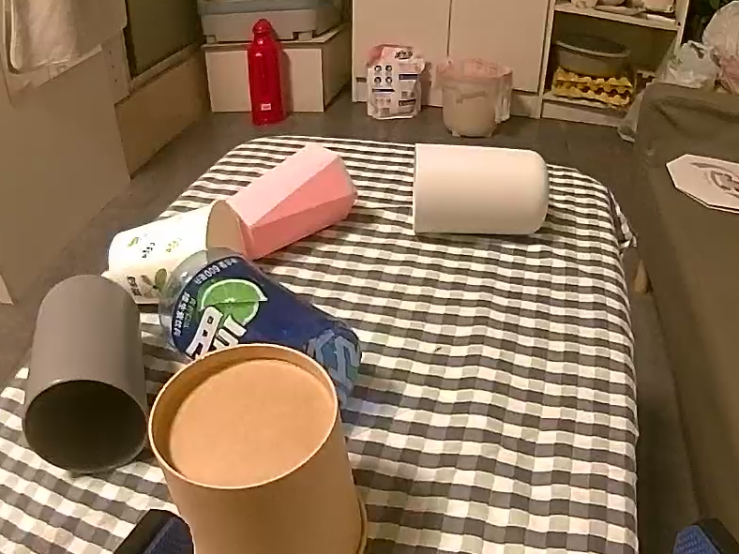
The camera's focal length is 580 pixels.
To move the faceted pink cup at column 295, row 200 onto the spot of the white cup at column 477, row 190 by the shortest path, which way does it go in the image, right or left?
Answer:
right
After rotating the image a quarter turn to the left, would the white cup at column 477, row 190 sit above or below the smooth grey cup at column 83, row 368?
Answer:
above
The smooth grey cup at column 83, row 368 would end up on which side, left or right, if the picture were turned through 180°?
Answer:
right
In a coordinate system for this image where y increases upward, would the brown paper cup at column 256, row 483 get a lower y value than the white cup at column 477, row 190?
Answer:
yes
